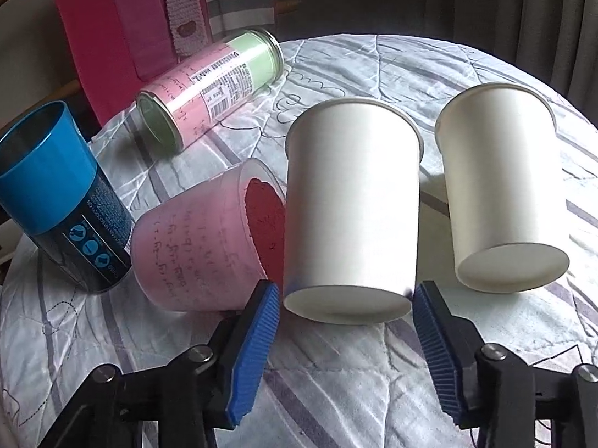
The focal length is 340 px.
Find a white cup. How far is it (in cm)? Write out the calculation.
Location: (355, 154)
Endpoints: (286, 210), (418, 211)
Size in pixels = sqrt((418 - 286)^2 + (211 - 210)^2) = 132 px
Real size: about 5.0 cm
Distance from the camera = focal length * real size / size in pixels = 340 * 5.0 / 132 = 12.9 cm
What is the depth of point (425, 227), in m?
0.183
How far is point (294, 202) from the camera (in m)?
0.129
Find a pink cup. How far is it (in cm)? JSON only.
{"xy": [202, 248], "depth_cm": 12.2}
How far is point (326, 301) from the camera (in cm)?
11.9
